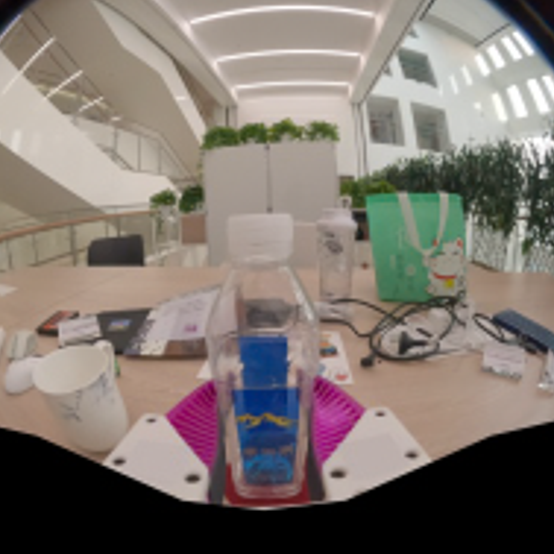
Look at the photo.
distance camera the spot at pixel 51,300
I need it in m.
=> 0.578 metres
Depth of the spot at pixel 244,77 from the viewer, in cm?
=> 533.6 centimetres
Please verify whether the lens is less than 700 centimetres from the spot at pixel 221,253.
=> yep
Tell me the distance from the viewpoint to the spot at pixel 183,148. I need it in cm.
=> 585.4 centimetres
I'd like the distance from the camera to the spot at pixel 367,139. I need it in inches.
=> 224.1 inches
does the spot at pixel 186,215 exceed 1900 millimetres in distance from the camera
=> yep
